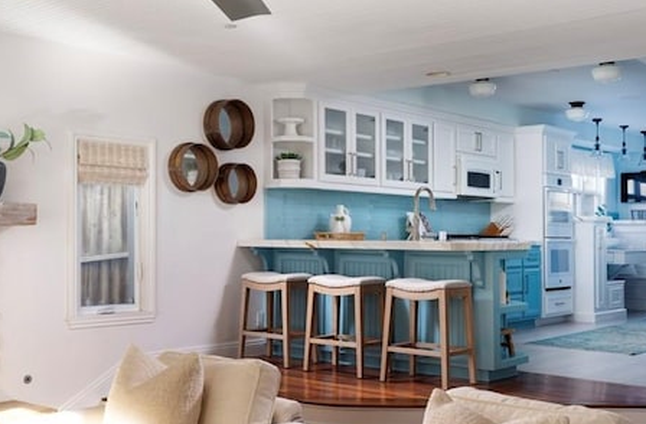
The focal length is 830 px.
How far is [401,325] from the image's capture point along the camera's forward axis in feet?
20.4

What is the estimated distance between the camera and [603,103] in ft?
31.5

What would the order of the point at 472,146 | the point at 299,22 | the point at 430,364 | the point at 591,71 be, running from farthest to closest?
1. the point at 472,146
2. the point at 591,71
3. the point at 430,364
4. the point at 299,22

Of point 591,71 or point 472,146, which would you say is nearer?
point 591,71

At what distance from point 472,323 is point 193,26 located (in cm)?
266

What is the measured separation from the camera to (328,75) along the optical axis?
21.9ft

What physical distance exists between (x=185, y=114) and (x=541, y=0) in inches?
121

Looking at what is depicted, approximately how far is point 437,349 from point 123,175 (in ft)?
8.51

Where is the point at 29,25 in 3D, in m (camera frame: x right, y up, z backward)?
(-1.82, 1.16, -5.16)

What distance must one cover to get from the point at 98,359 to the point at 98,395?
26 centimetres

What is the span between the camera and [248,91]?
7055 millimetres

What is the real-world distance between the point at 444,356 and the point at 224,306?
2165 millimetres

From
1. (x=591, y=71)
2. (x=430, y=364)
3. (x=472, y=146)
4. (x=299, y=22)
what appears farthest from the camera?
(x=472, y=146)

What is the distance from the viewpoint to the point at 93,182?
588 centimetres

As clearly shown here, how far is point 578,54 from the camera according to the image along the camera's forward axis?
5.74m

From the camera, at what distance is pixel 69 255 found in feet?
18.6

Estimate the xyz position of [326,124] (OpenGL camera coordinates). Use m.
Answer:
(0.03, 0.78, -7.46)

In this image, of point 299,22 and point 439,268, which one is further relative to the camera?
point 439,268

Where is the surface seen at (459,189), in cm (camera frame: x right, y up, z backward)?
(150, 24, -912)

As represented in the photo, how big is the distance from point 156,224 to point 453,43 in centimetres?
256

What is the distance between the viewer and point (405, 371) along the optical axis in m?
6.08

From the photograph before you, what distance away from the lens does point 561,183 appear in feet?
33.8
